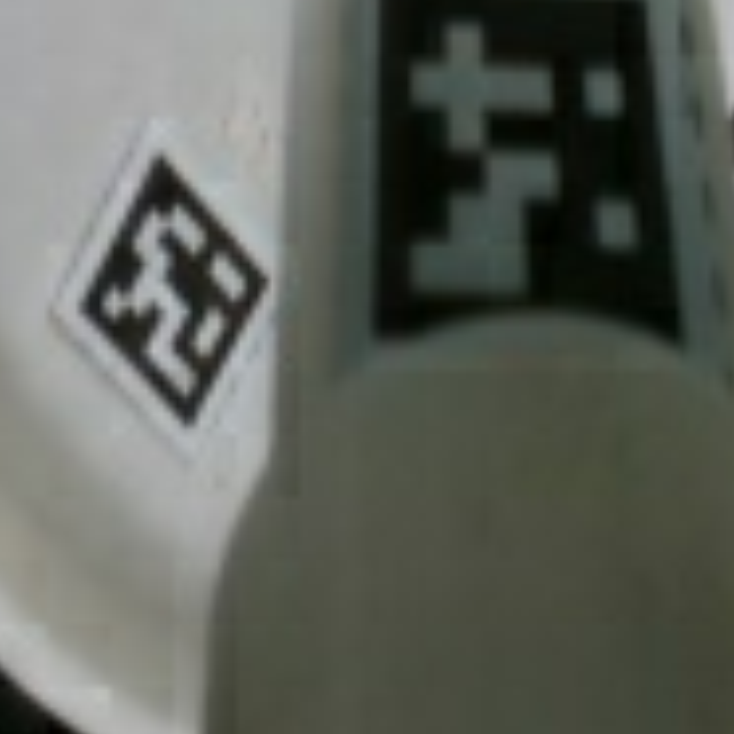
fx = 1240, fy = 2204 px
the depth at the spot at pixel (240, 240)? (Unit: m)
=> 0.184 m
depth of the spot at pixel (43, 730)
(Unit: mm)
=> 223 mm
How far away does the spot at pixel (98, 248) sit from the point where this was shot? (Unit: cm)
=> 18.5 cm
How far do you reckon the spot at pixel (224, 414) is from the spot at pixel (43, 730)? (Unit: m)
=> 0.054 m
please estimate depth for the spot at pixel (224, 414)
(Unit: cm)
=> 19.4 cm
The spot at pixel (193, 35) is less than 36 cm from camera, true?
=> yes
